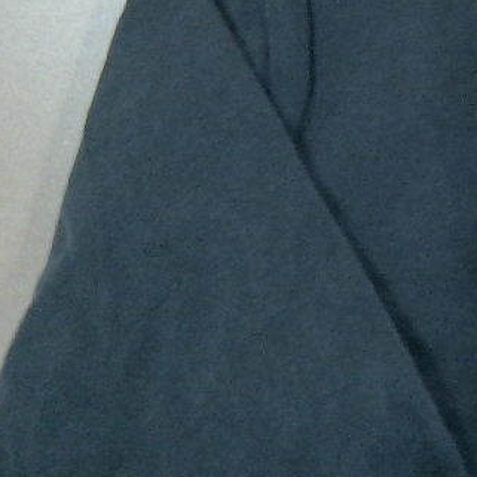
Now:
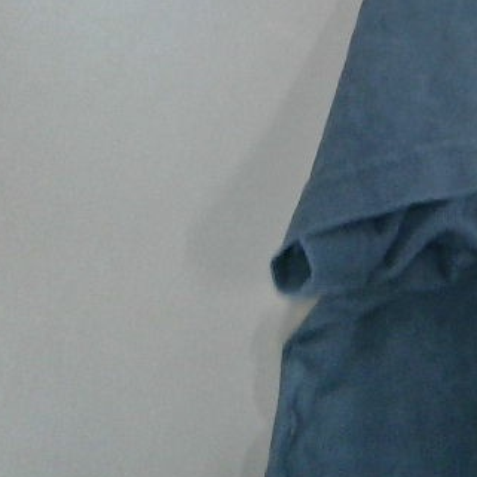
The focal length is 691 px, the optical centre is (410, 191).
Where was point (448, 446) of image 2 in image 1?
out of view
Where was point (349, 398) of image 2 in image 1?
out of view
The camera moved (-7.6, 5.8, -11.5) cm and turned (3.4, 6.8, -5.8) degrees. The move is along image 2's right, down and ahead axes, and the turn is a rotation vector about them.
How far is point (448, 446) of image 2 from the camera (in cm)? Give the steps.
Match in image 1: out of view, so can't triangulate
Depth by eye ≈ 23.1 cm
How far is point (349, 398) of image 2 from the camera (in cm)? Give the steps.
Match in image 1: out of view, so can't triangulate
Depth by eye ≈ 22.4 cm
